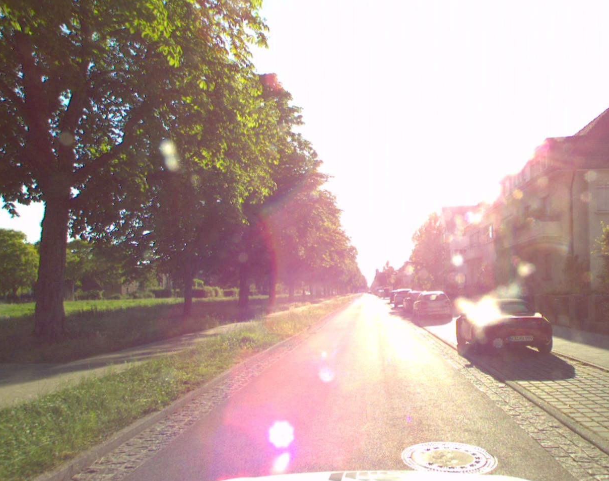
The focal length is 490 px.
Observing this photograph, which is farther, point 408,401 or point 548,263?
point 548,263

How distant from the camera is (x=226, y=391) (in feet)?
26.2

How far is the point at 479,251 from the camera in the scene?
3875 cm

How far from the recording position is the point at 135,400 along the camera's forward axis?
22.5 ft

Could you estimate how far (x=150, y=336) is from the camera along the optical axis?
49.3 feet

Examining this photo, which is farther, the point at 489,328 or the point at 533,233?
the point at 533,233

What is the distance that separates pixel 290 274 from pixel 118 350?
4050 cm

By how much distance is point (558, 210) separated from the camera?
2347 cm

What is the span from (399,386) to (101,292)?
76.9 meters

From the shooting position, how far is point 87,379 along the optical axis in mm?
9216

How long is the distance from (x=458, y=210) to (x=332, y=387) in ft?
183

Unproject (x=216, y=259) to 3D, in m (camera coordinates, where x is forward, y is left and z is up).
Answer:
(30.15, 5.02, -1.24)

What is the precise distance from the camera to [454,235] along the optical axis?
55366 millimetres

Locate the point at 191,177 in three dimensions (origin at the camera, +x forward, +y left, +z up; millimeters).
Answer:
(15610, 3309, 1823)

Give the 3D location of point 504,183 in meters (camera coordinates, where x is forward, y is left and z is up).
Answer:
(35.83, -15.26, 4.22)

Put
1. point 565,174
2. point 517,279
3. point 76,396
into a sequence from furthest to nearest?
point 517,279 → point 565,174 → point 76,396

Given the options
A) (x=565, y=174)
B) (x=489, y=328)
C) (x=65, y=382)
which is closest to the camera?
(x=65, y=382)

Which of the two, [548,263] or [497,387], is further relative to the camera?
[548,263]

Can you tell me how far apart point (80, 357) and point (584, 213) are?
73.5 feet

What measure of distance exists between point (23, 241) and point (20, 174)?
49.5m

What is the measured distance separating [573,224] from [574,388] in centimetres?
1898

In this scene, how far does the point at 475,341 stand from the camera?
35.4 ft

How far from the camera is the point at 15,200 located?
1532 centimetres
